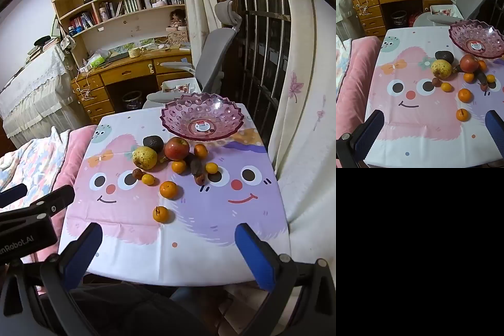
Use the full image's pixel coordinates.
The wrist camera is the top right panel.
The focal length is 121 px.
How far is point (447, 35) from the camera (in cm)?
58.7
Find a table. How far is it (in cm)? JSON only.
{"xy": [418, 132], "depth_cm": 34.7}
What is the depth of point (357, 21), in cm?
125.6
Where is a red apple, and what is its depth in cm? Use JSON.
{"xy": [469, 63], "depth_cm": 38.3}
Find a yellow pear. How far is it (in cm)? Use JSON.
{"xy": [441, 68], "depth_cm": 40.2}
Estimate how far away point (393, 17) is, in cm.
150.6
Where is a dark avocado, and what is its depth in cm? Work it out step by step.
Position in the image: (444, 56)
Edge pixels: (435, 52), (454, 59)
Span in pixels = √((454 − 435)² + (59 − 52)²) = 20 px
Actual span ≈ 7.7 cm
Distance from the camera = focal length × actual span ÷ span in pixels = 121 × 7.7 ÷ 20 = 46.6 cm
